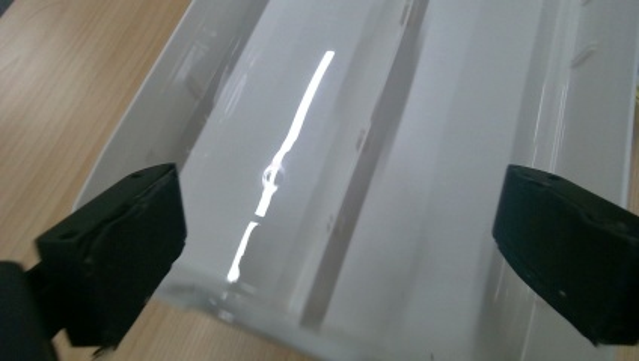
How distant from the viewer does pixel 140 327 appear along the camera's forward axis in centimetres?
22.5

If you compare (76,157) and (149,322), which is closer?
(149,322)

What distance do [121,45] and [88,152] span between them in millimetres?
107

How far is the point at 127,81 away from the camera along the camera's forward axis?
0.286m

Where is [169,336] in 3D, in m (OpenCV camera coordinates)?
(-0.103, 0.108, 0.224)

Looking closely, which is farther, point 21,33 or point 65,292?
point 21,33

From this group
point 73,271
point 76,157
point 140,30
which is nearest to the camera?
point 73,271

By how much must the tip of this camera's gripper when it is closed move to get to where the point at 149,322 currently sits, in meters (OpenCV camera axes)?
(-0.128, 0.093, 0.113)

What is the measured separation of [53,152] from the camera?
0.878 ft

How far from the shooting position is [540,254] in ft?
0.241

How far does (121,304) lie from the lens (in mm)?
64

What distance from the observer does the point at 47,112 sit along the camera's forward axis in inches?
11.01

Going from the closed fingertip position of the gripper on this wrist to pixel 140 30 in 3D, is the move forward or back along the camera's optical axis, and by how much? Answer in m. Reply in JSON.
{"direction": "forward", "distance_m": 0.192}

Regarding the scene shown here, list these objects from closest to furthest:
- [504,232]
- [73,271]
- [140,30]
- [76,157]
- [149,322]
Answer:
[73,271] → [504,232] → [149,322] → [76,157] → [140,30]

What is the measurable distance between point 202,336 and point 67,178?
0.168 meters

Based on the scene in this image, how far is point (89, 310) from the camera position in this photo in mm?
59

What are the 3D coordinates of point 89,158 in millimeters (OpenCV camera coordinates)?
(-187, -17, 265)

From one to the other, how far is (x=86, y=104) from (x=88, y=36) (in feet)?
0.243

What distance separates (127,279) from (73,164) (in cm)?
25.7

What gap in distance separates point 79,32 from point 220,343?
1.016 feet

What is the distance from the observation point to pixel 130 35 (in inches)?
11.92

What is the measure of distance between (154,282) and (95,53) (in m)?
0.312

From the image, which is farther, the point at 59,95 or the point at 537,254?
the point at 59,95

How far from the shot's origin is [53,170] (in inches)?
10.35

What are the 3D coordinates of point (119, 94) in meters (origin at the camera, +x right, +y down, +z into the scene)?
(-0.173, -0.075, 0.283)

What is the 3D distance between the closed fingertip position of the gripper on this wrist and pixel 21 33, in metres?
0.378

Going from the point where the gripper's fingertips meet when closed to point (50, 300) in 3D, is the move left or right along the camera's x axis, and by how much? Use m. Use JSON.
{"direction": "left", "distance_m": 0.057}
